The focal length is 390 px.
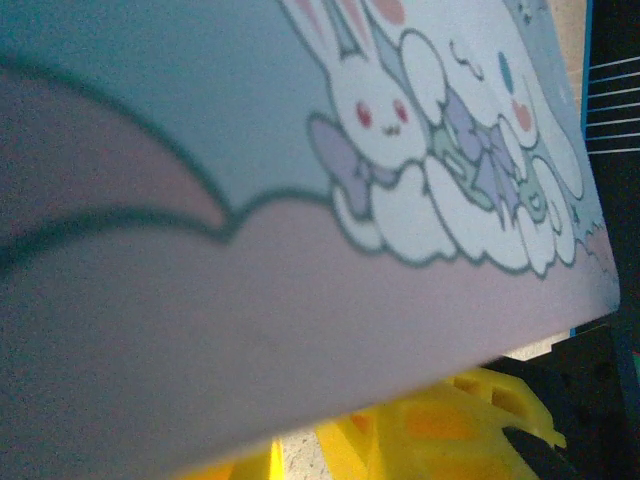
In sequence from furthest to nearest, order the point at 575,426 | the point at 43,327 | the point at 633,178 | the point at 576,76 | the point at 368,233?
the point at 633,178 → the point at 576,76 → the point at 575,426 → the point at 368,233 → the point at 43,327

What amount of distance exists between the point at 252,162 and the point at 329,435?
3.82 inches

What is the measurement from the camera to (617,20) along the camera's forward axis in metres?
0.48

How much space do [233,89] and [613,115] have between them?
615mm

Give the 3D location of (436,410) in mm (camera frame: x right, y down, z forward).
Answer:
(21, 31, 70)

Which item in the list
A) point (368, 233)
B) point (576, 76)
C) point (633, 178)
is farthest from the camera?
point (633, 178)

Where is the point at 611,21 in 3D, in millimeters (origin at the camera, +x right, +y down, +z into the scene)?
(370, -276, 490)

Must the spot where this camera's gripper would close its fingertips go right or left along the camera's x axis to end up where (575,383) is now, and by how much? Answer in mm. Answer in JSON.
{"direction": "right", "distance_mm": 83}

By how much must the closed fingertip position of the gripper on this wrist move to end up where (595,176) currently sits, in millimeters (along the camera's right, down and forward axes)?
(367, -118, 422)

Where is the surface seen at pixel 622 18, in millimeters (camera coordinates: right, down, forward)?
(377, -275, 481)

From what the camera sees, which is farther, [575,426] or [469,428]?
[575,426]

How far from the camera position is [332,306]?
45 mm

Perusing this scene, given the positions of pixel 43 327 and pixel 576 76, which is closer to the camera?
pixel 43 327

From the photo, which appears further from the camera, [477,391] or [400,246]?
[477,391]

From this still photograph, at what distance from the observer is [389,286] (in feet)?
0.17

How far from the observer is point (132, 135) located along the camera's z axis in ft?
0.11

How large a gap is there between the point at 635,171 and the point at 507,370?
51.8cm

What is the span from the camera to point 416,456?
2.16 inches

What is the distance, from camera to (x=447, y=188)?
0.209 feet

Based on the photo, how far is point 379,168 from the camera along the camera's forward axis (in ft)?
0.17

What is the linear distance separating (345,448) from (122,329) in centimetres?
9.2

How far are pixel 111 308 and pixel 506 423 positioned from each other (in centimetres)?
6.1

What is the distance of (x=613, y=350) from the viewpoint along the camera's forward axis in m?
0.12

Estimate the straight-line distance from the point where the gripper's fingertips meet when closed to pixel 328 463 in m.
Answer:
0.04

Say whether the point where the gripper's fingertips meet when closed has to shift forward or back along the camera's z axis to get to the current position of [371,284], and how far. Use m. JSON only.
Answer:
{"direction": "back", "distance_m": 0.044}

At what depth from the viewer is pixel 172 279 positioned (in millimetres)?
34

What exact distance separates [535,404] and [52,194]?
124 mm
